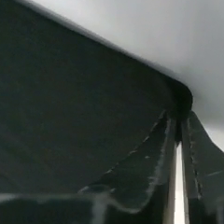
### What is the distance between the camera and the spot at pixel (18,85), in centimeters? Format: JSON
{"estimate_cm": 22.2}

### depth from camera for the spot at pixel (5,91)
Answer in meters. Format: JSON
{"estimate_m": 0.232}

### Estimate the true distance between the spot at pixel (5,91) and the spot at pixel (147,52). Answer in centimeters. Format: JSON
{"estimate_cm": 10.9}

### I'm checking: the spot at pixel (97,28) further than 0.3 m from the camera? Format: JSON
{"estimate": false}

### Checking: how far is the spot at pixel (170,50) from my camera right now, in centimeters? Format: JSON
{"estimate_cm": 15.1}

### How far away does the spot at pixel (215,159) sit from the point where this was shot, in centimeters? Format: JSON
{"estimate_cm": 9.6}

